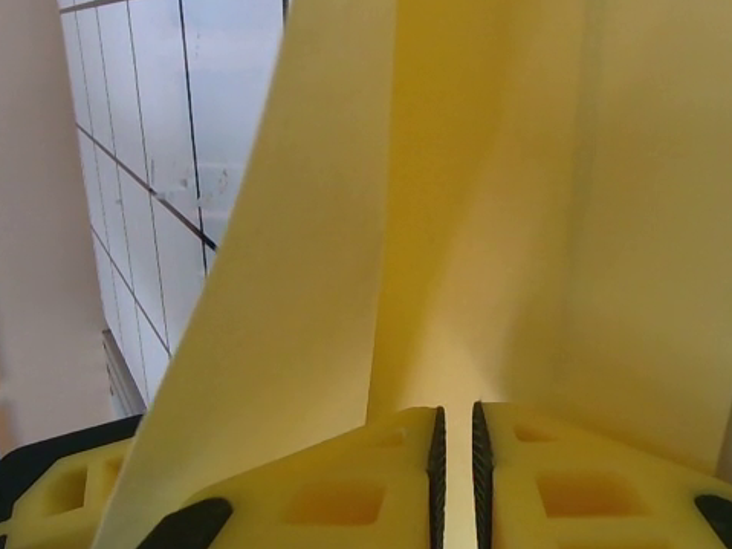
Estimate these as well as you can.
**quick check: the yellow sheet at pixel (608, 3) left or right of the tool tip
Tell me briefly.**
Horizontally, the yellow sheet at pixel (608, 3) is offset from the gripper to the right.

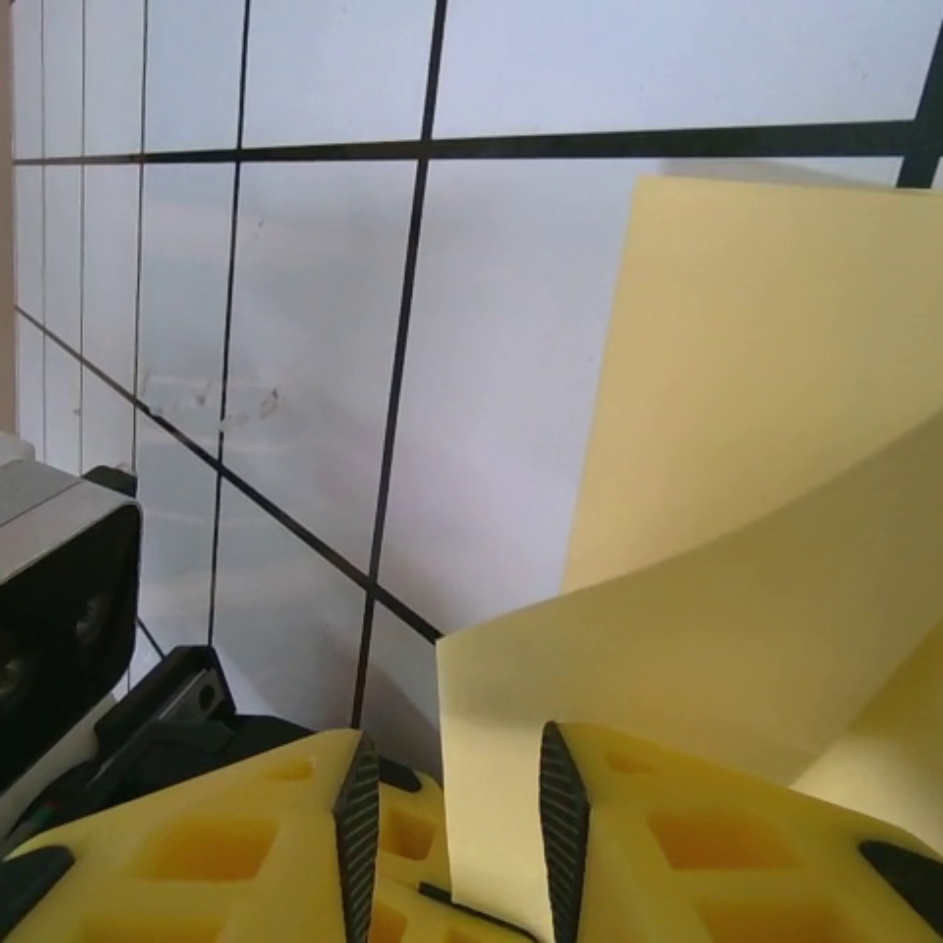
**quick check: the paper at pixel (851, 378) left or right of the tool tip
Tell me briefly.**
Horizontally, the paper at pixel (851, 378) is offset from the gripper to the right.

